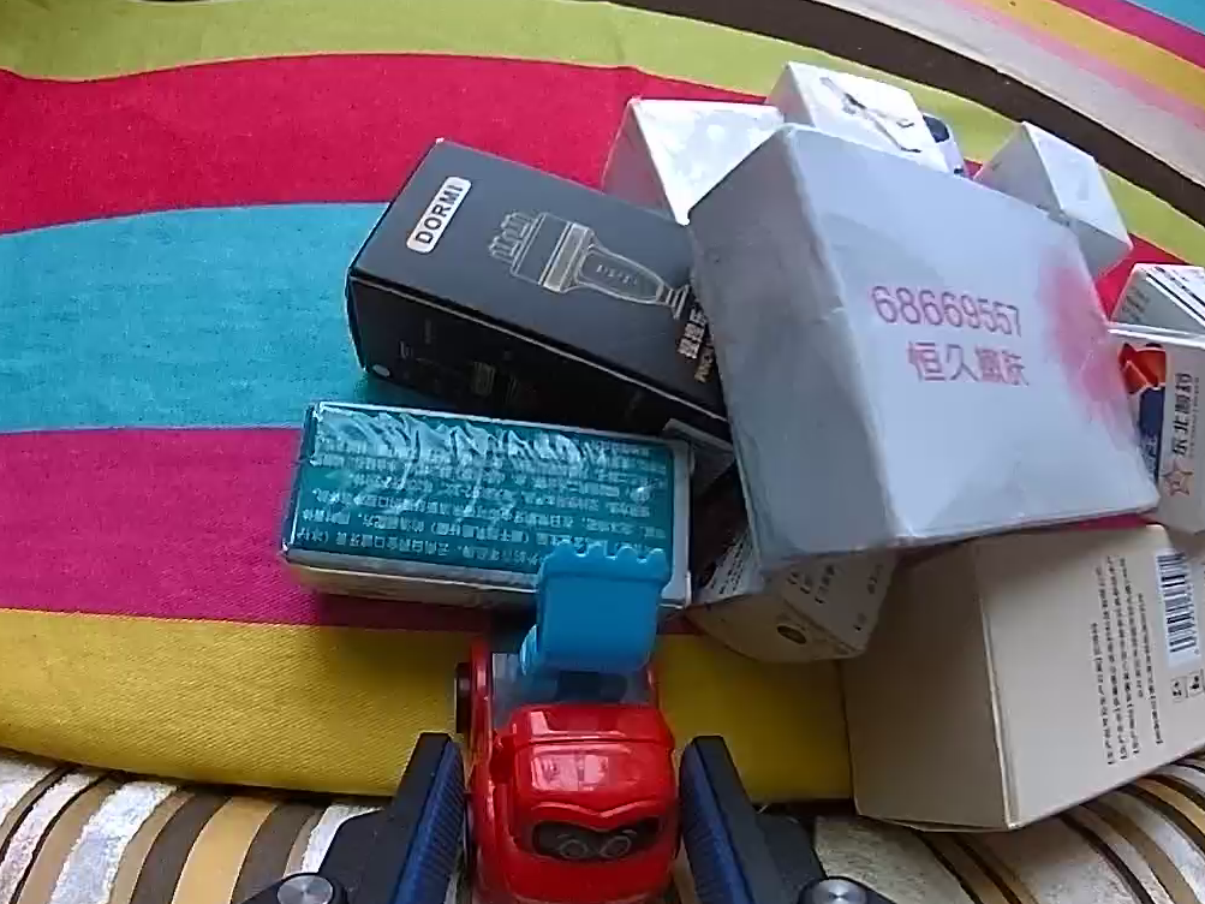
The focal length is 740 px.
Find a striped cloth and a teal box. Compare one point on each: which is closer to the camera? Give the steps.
Striped cloth: at (148, 7), depth ≈ 17.3 cm
Teal box: at (422, 506), depth ≈ 12.0 cm
Comparison: 12.0 < 17.3
Closer to the camera: teal box
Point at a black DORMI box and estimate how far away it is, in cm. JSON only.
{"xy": [502, 290], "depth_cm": 12.1}
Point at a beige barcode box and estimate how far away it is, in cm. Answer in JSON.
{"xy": [1036, 670], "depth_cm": 10.6}
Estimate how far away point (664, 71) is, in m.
0.196
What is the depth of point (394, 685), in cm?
13.9
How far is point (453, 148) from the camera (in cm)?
12.7
